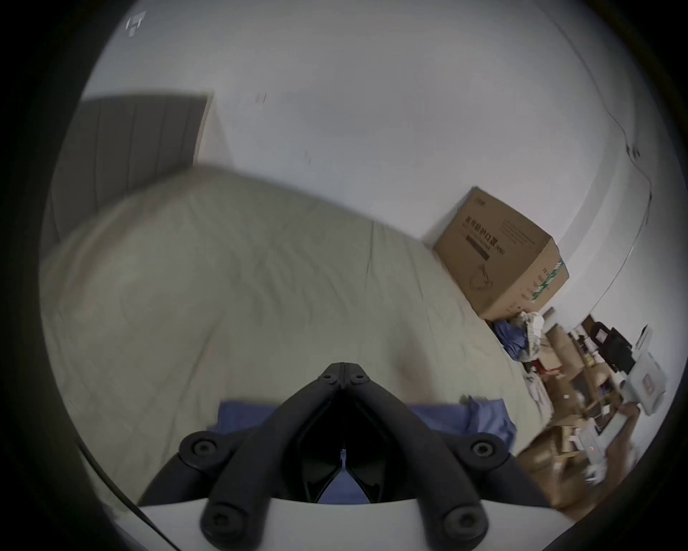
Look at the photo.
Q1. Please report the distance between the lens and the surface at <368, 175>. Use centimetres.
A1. about 96.4 cm

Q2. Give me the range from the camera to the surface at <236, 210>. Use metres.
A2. about 0.547 m

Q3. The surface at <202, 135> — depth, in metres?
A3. about 0.702 m

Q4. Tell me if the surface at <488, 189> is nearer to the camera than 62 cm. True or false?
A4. false

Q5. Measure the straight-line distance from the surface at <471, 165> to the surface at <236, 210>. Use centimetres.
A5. about 121.7 cm

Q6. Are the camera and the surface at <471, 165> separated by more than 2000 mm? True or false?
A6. false

